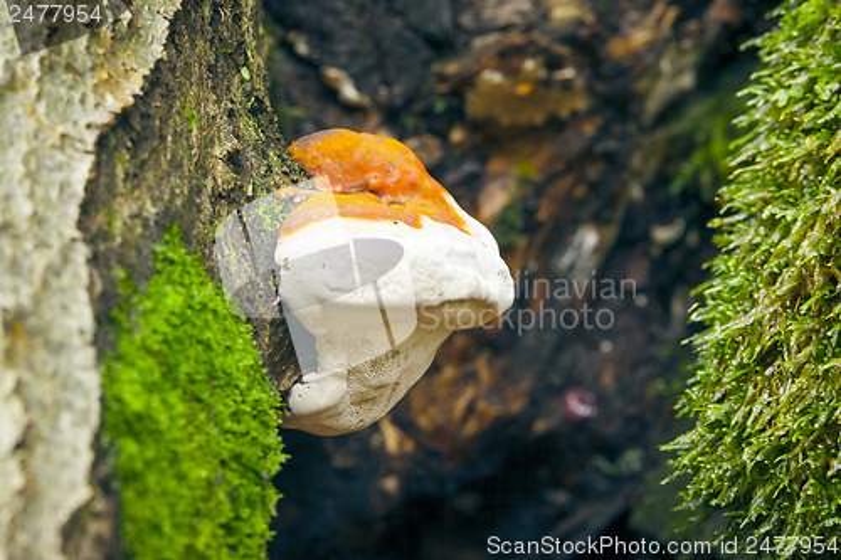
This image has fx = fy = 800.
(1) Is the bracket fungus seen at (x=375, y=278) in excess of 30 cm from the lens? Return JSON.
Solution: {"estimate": false}
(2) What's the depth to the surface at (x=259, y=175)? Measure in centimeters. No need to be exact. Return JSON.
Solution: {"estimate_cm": 26}
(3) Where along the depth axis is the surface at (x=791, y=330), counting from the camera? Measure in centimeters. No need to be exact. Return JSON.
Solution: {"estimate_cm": 26}
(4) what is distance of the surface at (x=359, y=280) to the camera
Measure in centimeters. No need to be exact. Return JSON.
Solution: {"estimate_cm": 22}
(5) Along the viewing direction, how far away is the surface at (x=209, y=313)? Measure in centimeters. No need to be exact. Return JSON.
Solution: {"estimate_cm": 21}
